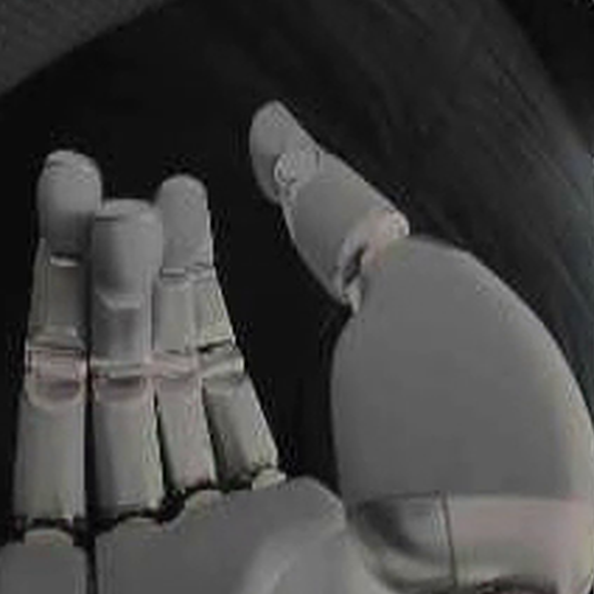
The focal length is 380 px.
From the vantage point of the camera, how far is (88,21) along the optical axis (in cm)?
23.1

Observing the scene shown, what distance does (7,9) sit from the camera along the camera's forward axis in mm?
157

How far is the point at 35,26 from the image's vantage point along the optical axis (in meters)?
0.188

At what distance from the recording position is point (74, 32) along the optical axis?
22.7cm
